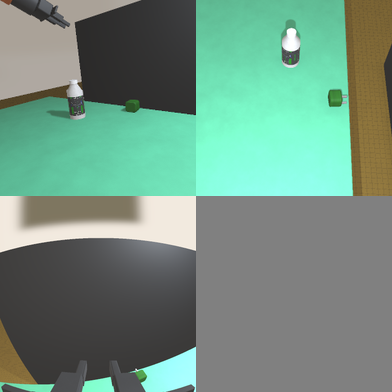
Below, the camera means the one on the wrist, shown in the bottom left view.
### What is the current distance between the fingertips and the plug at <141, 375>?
363 mm, roughly.

